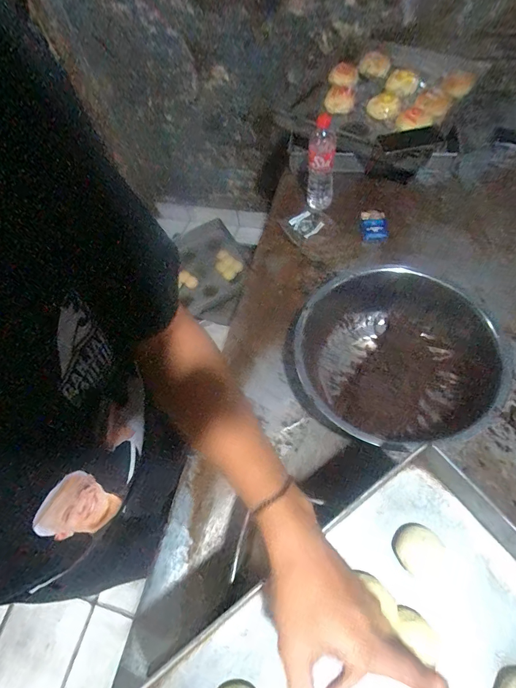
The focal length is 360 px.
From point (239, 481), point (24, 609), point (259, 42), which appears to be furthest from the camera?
point (259, 42)

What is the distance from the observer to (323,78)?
4.125 feet

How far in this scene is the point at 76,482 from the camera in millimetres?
337

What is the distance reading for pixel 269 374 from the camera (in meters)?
0.76

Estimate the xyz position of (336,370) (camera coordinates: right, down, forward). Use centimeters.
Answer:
(16.6, 5.5, 76.4)

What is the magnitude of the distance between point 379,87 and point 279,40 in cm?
50.7

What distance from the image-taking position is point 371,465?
0.67 meters

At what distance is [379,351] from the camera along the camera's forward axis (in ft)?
2.55

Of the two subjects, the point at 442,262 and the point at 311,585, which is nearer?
the point at 311,585

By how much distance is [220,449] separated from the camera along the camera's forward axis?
346 mm

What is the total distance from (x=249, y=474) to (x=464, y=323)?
1.937 feet

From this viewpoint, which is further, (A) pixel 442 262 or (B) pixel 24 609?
(B) pixel 24 609

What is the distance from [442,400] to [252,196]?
1.49m

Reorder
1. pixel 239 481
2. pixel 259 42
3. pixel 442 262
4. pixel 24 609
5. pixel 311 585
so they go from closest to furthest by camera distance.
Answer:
1. pixel 311 585
2. pixel 239 481
3. pixel 442 262
4. pixel 24 609
5. pixel 259 42

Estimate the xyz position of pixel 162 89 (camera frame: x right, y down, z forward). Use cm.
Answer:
(-43.2, -115.2, 164.6)

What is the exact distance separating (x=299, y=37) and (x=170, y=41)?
0.53 metres

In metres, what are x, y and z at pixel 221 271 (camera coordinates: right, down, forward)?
(-0.178, -0.351, 1.769)

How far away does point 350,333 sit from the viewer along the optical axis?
803 millimetres

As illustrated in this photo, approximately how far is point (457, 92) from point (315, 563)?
1301 mm

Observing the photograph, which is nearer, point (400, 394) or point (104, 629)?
point (400, 394)

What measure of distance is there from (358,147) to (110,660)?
5.729 feet

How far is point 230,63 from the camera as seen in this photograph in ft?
4.83

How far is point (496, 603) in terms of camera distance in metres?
0.42
